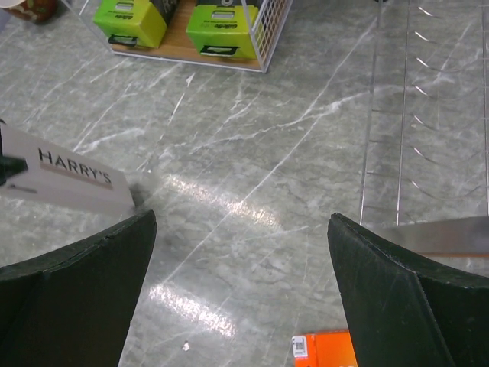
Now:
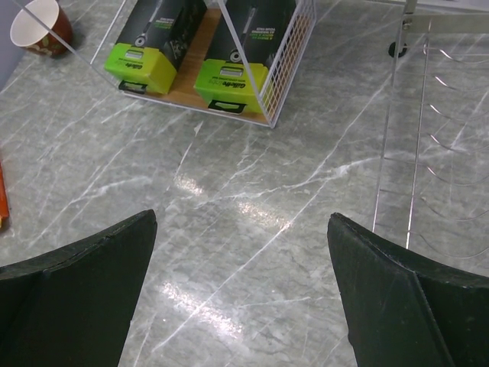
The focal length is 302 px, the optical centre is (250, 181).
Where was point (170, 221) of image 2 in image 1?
[164, 168]
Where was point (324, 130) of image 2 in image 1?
[315, 71]
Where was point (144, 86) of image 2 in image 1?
[134, 38]
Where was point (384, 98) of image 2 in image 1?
[371, 38]
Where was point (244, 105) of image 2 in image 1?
[237, 47]
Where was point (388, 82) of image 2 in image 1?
[374, 24]
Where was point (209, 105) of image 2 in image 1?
[201, 50]
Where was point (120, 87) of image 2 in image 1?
[110, 41]
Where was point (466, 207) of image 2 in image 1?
[454, 131]
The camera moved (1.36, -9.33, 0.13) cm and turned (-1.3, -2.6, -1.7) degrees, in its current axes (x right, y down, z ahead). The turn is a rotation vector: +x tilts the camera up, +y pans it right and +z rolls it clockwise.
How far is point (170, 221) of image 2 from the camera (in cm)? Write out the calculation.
In image 1: (164, 168)
Lens distortion: small
Corrected for the turn = (164, 168) rotated by (1.3, 2.6, 1.7) degrees = (179, 159)
Shift in y = 159 - 221 = -62 px
Pixels from centre = 159 - 181 = -22 px
Depth = (focal length * move down - pixels from centre * move ahead) / shift = (302 * (-9.33) - (-22) * 0.13) / (-62) = (-2817.66 - (-2.86)) / (-62) = -2814.8 / (-62) = 45.4 cm
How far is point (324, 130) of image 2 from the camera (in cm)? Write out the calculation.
In image 1: (315, 71)
Lens distortion: small
Corrected for the turn = (315, 71) rotated by (1.3, 2.6, 1.7) degrees = (334, 64)
Shift in y = 64 - 130 = -66 px
Pixels from centre = 64 - 181 = -117 px
Depth = (focal length * move down - pixels from centre * move ahead) / shift = (302 * (-9.33) - (-117) * 0.13) / (-66) = (-2817.66 - (-15.21)) / (-66) = -2802.45 / (-66) = 42.5 cm
